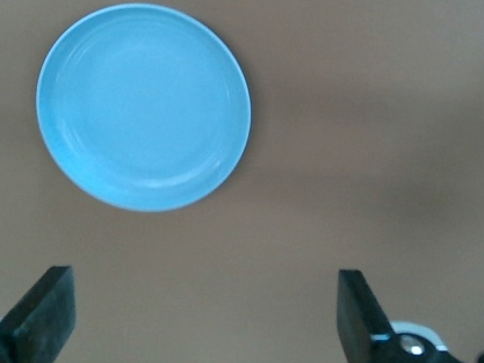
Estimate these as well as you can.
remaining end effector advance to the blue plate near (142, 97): 0.28 m
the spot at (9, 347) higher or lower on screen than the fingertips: lower
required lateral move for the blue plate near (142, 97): left
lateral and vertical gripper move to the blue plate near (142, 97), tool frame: left by 0.08 m, up by 0.05 m
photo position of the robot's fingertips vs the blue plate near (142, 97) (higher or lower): lower
